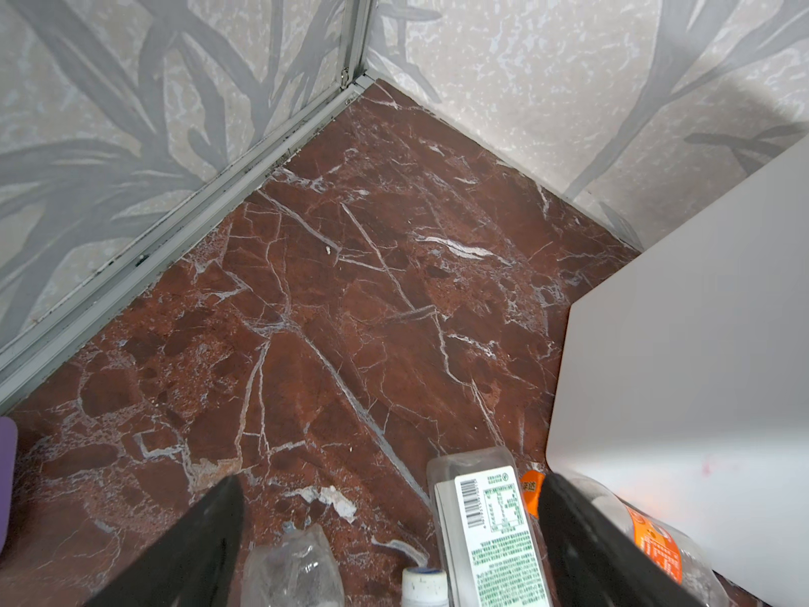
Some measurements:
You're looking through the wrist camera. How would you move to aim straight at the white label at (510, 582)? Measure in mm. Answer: right by 83; down by 177
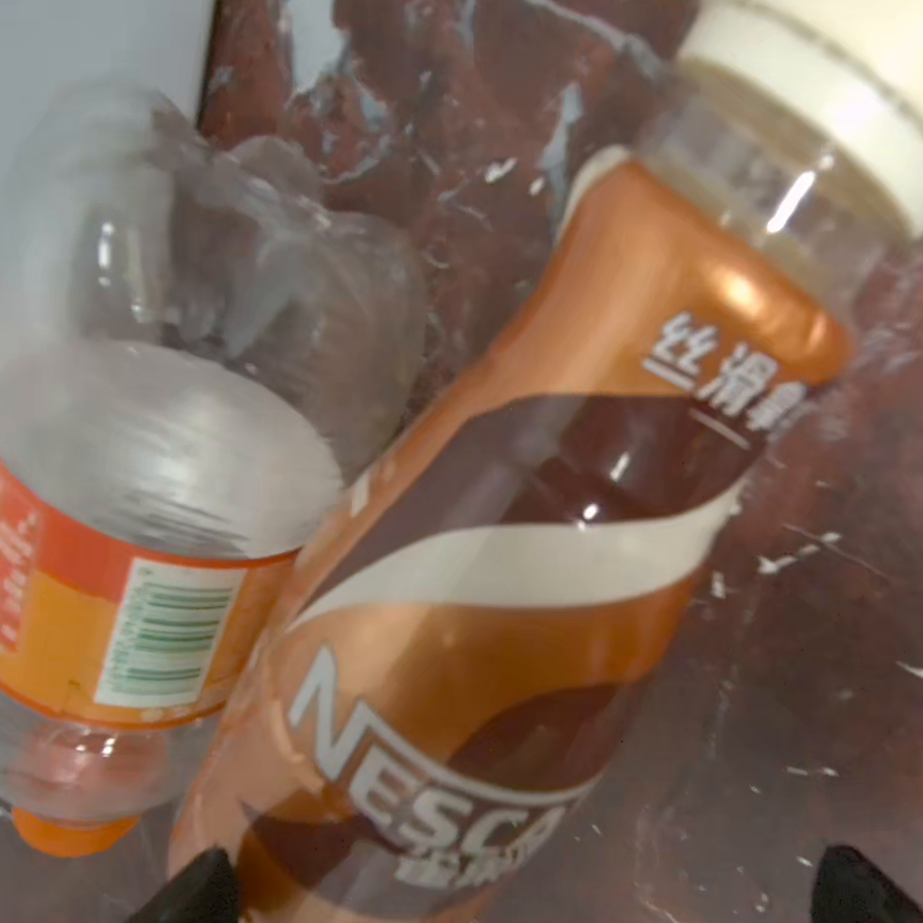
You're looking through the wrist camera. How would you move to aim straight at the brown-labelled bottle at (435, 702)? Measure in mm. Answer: left by 10; up by 37
